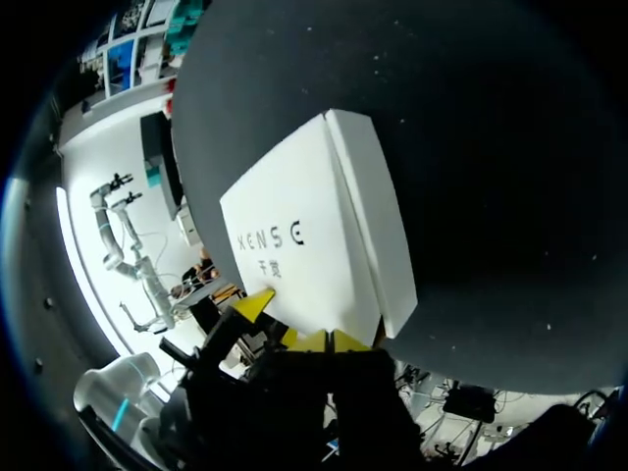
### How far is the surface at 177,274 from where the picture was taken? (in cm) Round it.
250 cm or so.

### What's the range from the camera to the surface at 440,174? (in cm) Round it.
The depth is 10 cm.

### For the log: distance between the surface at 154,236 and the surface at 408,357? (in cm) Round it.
324 cm

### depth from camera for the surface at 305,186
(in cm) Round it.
Roughly 11 cm.

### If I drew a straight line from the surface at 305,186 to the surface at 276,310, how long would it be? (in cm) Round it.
14 cm

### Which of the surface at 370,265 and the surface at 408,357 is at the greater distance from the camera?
Probably the surface at 408,357.

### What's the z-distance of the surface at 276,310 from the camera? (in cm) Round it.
Maybe 20 cm.

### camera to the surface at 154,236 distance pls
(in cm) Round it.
Approximately 214 cm.

